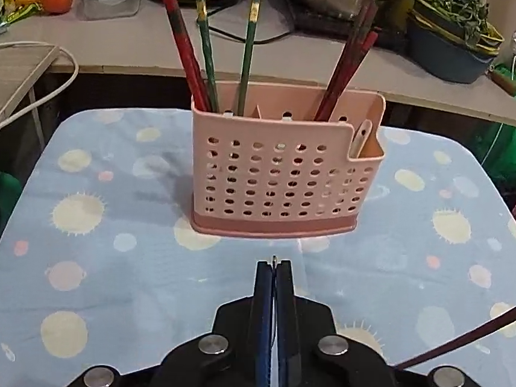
What would you say the width of the basket at (271, 173) is (millimetres)? Return JSON.
=> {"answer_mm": 178}
